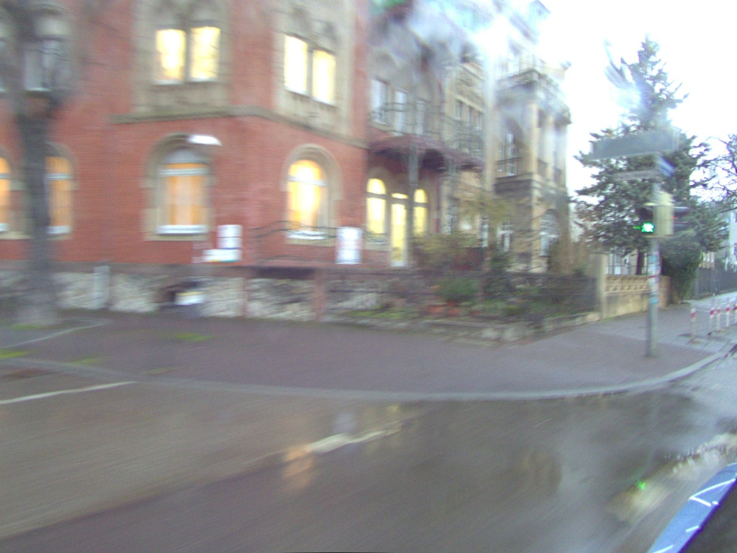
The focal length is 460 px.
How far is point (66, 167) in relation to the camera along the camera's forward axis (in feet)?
41.8

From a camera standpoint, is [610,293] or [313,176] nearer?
[313,176]

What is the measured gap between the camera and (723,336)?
11.8m

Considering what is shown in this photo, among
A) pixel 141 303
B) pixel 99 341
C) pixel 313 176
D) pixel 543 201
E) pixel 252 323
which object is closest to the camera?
pixel 99 341

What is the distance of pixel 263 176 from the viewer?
1180cm

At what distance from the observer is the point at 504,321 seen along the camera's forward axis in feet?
38.6

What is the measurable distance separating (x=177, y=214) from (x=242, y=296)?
312 cm

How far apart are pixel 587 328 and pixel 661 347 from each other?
2.34 meters

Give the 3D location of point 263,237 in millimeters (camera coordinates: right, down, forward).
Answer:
(-2780, -979, 11835)

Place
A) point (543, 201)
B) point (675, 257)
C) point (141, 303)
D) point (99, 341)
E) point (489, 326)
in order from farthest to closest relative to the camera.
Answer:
point (675, 257) → point (543, 201) → point (141, 303) → point (489, 326) → point (99, 341)

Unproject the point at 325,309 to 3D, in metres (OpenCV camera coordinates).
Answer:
(-1.06, 0.77, 11.07)

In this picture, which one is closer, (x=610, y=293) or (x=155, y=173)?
(x=155, y=173)

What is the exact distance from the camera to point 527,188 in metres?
20.8

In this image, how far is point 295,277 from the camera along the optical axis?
11123 mm

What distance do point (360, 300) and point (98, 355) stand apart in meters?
6.41

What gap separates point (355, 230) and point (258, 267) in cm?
406

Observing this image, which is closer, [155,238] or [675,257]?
[155,238]

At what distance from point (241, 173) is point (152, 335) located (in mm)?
4875

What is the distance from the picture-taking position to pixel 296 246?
41.7 ft

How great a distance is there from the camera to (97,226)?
496 inches

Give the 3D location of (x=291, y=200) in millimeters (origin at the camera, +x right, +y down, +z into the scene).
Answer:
(-2167, -2034, 12646)

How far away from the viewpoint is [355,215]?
14.5 m

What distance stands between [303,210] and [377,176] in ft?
12.0
